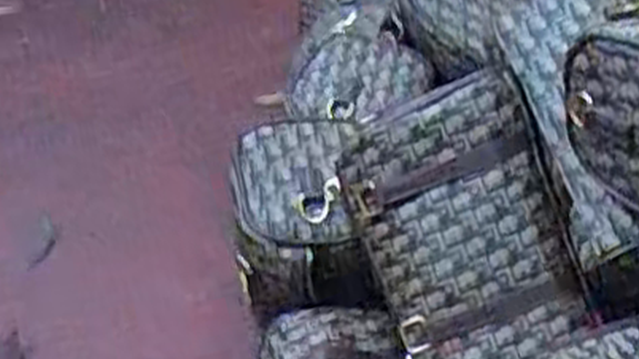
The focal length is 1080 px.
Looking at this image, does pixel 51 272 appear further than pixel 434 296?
Yes

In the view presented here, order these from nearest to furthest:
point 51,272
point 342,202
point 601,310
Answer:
point 601,310
point 342,202
point 51,272

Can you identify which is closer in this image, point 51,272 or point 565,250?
point 565,250

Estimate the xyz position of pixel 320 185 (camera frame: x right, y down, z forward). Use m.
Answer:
(0.001, 0.004, 0.853)

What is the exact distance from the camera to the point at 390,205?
0.782 meters

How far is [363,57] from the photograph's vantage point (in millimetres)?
1021

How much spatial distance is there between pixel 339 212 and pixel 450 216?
95mm

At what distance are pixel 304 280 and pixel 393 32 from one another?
0.293 metres

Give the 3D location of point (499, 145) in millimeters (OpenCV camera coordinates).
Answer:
(128, -24, 758)

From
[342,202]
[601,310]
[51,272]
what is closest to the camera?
[601,310]

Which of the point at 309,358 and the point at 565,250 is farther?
the point at 309,358

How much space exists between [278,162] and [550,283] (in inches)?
9.20

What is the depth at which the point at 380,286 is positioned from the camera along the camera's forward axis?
808mm

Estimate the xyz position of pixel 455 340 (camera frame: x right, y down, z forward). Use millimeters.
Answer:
(99, 117, 786)

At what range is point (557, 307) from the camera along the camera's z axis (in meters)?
0.755

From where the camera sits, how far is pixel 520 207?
75.4 centimetres

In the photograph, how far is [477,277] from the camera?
0.772m

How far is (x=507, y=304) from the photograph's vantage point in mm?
770

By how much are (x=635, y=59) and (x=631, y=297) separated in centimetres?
16.4

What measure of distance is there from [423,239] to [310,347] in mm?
133

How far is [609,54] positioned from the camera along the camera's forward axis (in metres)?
0.635

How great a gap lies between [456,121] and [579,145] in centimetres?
9.5

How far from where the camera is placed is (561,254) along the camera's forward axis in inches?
29.44
